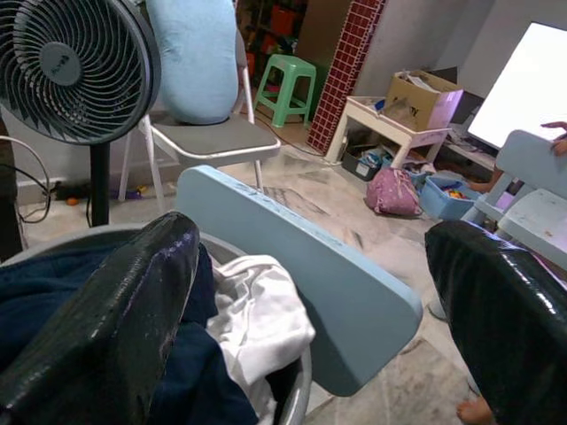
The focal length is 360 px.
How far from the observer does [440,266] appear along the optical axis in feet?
0.312

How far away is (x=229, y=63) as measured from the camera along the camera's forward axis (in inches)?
49.05

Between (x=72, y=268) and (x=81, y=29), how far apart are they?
41.3 centimetres

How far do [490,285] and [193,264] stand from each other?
7.4 centimetres

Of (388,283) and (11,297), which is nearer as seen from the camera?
(11,297)

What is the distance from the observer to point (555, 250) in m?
1.076

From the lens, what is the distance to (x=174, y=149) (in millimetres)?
1069

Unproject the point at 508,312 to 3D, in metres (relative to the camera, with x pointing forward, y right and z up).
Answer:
(0.070, 0.044, -0.021)

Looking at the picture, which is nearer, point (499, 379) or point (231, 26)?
point (499, 379)

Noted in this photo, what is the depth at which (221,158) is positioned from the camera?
110.5cm

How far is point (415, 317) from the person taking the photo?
0.404m

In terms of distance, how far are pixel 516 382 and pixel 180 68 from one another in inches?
48.04

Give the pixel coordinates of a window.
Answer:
(532,81)

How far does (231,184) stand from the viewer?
1.683ft

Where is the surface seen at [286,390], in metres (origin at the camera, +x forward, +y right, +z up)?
(0.350, 0.003, -0.180)

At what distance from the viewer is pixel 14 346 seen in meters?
0.246

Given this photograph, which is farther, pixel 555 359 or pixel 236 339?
pixel 236 339

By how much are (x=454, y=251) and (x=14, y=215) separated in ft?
2.886
